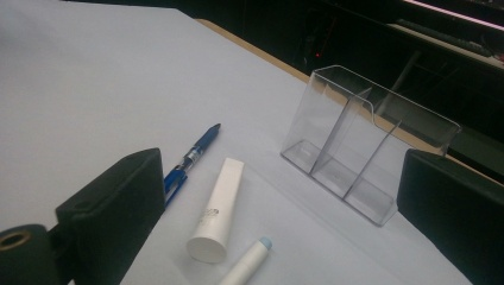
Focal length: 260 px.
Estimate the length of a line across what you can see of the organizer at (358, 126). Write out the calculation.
True span ≈ 11.6 cm
Opposite edges: (338, 196), (390, 92)
Span in the image = √((390 − 338)² + (196 − 92)²) = 116 px
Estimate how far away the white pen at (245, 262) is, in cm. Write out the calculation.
True span ≈ 1.2 cm
Opposite edges: (240, 258), (254, 271)
Span in the image = √((254 − 240)² + (271 − 258)²) = 19 px
Depth = focal length × true span ÷ span in the image = 260 × 1.2 ÷ 19 = 16.4 cm
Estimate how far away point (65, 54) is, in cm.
35.1
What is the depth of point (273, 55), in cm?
177.0
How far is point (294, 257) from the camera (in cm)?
19.5
